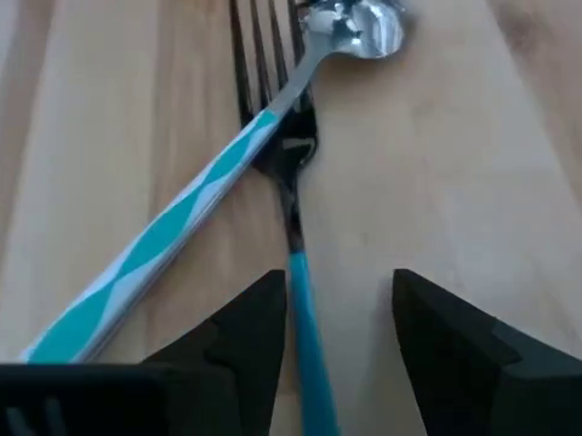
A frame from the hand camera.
(1) The fork near [297, 242] closer than the point at [141, 113]?
Solution: yep
(2) Is the distance from the camera to the point at [164, 81] smaller than the distance from the camera to the point at [5, 258]?
Solution: nope
(3) What's the distance from my viewpoint to the point at [400, 75]? Reply in plain English.
Solution: 13.2cm, roughly.
(4) Estimate the camera's range to the point at [460, 173]. Reply in plain English.
Solution: I'd say 11.5cm.
(5) Which has the larger distance to the camera, the point at [256, 141] or the point at [188, 38]? Reply in plain English.
Solution: The point at [188, 38] sits farther back.
(6) Between the point at [141, 113] and the fork near [297, 242], how far is it? Reply in plain English.
Solution: It comes to 7.0cm.
(7) Give me the direct distance from the point at [5, 258] to the point at [460, 173]. Reply in plain English.
Solution: It's about 13.4cm.
